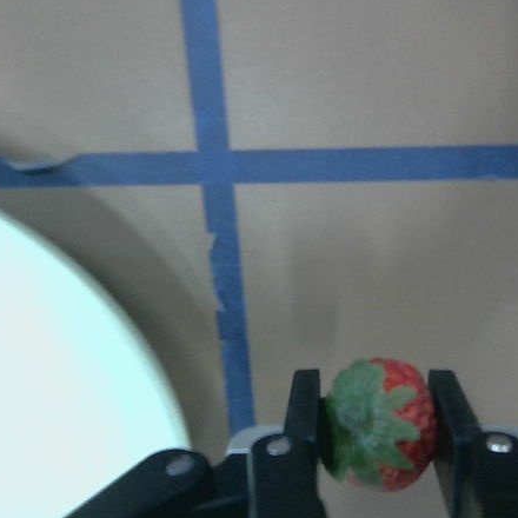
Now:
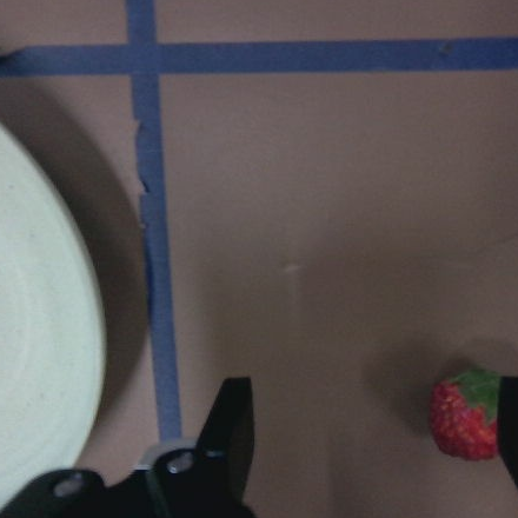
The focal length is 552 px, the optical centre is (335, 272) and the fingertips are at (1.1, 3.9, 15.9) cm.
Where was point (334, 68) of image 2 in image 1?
[436, 177]
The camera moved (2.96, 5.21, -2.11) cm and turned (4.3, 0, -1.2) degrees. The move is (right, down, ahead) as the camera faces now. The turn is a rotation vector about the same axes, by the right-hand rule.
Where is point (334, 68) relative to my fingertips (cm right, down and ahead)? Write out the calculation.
Match in image 1: (436, 177)
Lens distortion: small
Corrected for the turn = (436, 177) rotated by (-4.3, 0, 1.2) degrees = (437, 221)
Disparity in y = 221 - 68 = 153 px
Pixels from centre = 221 - 272 = -51 px
Depth = (focal length × move down - pixels from centre × move ahead) / disparity = (552 × 5.21 - (-51) × (-2.11)) / 153 = (2875.92 - 107.61) / 153 = 2768.31 / 153 = 18.1 cm
Right of the camera = (x - centre x) × depth / focal length = (334 - 335) × 18.1 / 552 = 0.0 cm
Down from the camera = (y - centre y) × depth / focal length = (68 - 272) × 18.1 / 552 = -6.7 cm
Offset = (right, down, depth) - fingertips = (0.0, -6.7, 18.1) - (1.1, 3.9, 15.9) = (-1.1, -10.6, 2.2) cm
Between the fingers? no
